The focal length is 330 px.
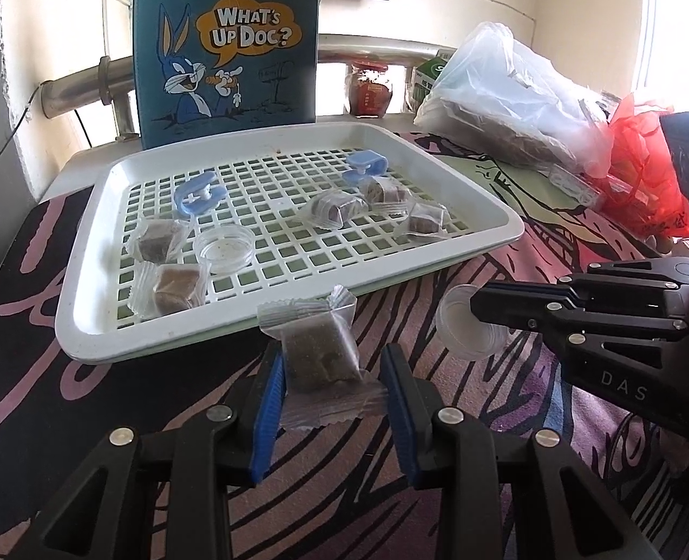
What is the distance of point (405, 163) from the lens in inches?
12.96

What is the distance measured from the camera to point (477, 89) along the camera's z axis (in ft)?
1.416

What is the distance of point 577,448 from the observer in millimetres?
131

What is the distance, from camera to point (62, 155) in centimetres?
38.3

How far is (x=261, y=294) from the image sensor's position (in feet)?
0.491

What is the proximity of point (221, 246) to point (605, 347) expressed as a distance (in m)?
0.218

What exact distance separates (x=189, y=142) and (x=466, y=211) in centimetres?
28.4

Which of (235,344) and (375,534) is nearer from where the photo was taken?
(375,534)

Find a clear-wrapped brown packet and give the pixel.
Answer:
[322, 354]

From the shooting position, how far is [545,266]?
0.247 m

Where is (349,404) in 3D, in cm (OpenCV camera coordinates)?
(0.2, 4.2, 10.8)

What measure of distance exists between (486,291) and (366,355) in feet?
0.236

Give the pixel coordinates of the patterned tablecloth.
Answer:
(492, 422)

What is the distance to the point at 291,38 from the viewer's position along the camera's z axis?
36.5 cm

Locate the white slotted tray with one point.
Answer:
(92, 330)

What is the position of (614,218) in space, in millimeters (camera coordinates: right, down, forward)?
(363, -77, 332)

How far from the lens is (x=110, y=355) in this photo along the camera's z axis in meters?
0.116

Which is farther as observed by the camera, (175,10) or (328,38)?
(328,38)

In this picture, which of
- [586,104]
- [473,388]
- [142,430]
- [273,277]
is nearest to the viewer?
[142,430]

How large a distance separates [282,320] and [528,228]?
0.274m
